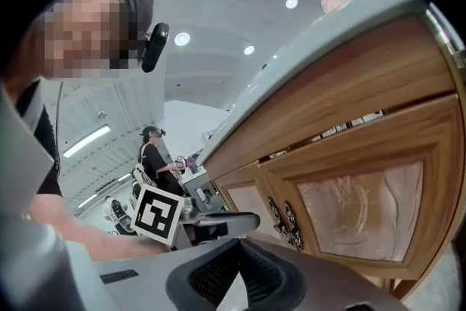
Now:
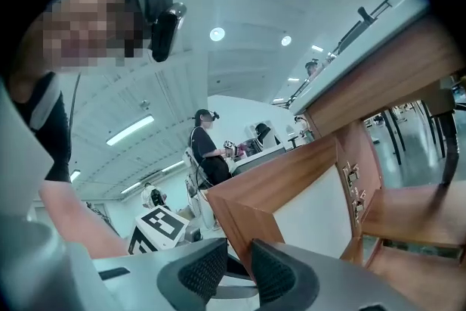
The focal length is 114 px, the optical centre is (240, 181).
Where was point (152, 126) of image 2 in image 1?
[108, 135]
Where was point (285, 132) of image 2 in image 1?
hidden
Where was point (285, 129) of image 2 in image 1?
hidden
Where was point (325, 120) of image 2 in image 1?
[211, 171]
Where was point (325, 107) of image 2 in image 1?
[209, 165]
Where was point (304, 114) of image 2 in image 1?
[203, 165]
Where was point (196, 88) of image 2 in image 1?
[153, 98]
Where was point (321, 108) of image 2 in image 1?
[208, 165]
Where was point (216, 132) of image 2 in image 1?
[172, 140]
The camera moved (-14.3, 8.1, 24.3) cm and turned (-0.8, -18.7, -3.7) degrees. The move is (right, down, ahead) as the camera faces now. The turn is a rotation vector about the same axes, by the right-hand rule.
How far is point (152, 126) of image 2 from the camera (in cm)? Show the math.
Match in image 1: (108, 135)
Lens distortion: too large to triangulate
Depth by eye ≈ 235.3 cm
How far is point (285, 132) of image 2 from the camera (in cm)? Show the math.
Match in image 1: hidden, so can't triangulate
Depth by eye ≈ 399.1 cm
